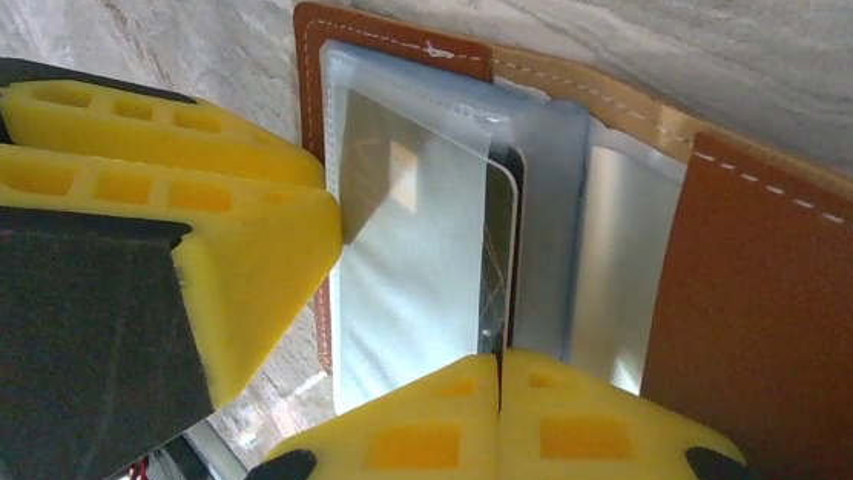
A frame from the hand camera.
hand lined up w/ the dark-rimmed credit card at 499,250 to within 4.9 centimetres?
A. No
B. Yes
B
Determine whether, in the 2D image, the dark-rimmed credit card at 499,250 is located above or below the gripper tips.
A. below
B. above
B
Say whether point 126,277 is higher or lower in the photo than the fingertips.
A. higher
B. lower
A
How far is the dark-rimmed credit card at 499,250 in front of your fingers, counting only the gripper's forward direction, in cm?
0.5 centimetres
